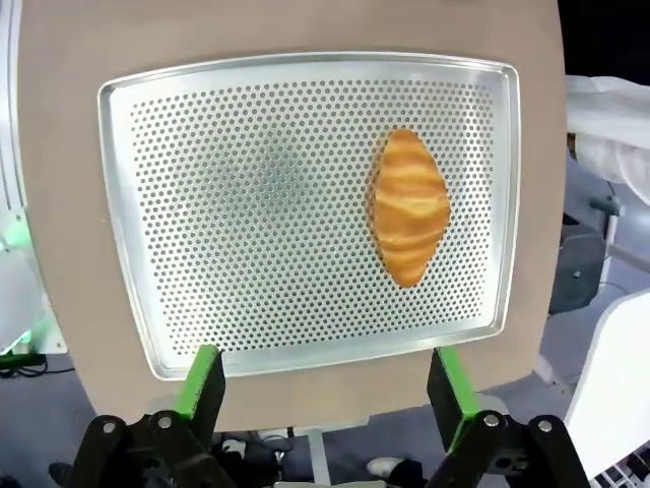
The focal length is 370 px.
From this vantage point, how far off is the croissant seen at (408, 206) in metres? Reply in plain English.
Answer: Close to 0.302 metres.
From this vantage point, how far off is the point at (540, 425) in metres? Reply in plain English.
Answer: 0.080 metres from the camera.
Which one is closer up, the point at (35, 75) or the point at (309, 400)? Reply in plain English.
Answer: That would be the point at (35, 75).
Work out how far the point at (438, 295) is from the camera's viewpoint. Use metres. Reply in plain English.
Answer: I'd estimate 0.387 metres.
The point at (234, 390) farther than the point at (501, 49) by in metres? Reply in plain English.
Answer: About 0.078 metres.
What distance is there between the point at (297, 441) and the croissant seen at (408, 206) in metres? Reply in plain English.
Answer: Around 1.585 metres, point to point.
